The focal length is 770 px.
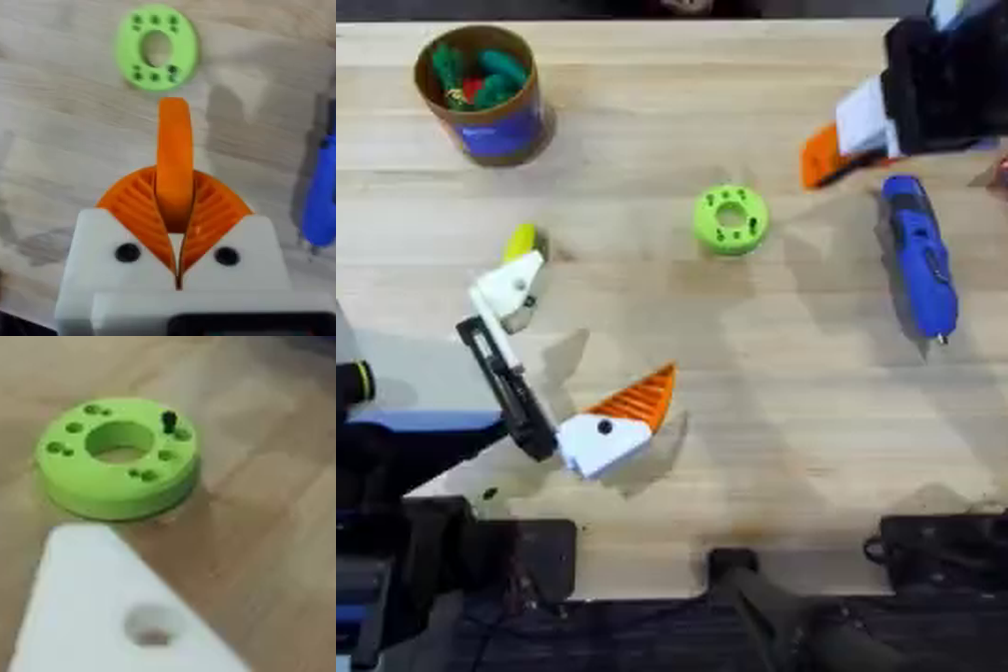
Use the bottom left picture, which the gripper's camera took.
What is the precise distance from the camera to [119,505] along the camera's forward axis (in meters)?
0.400

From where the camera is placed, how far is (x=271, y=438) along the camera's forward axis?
0.462 m

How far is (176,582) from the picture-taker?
1.237ft

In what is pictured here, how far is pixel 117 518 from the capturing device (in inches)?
15.97

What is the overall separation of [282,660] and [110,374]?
248 mm

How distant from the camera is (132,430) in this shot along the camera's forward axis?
444mm

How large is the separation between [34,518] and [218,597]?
109 millimetres

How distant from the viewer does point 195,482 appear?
42.7 cm

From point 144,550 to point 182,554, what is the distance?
1.9 cm

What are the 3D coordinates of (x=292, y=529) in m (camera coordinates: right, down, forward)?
(0.066, 0.013, 0.403)

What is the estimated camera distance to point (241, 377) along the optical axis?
0.512 meters

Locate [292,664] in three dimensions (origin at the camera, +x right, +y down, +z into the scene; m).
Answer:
(0.055, 0.071, 0.342)

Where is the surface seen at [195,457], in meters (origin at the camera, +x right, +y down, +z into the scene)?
(0.015, -0.025, 0.420)

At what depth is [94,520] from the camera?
410 mm

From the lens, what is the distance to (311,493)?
424mm
